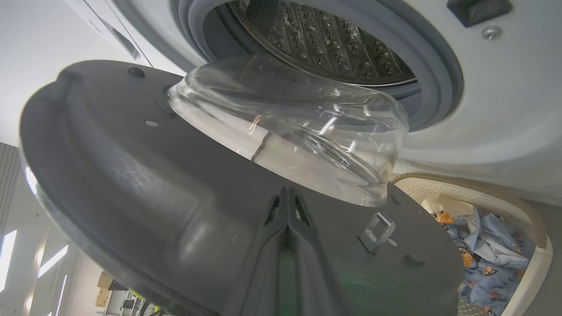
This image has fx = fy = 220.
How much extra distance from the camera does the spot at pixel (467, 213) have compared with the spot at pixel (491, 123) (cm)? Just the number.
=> 19.5
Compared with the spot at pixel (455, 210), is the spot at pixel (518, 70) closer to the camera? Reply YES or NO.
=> YES
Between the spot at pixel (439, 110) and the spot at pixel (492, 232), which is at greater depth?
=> spot at pixel (492, 232)
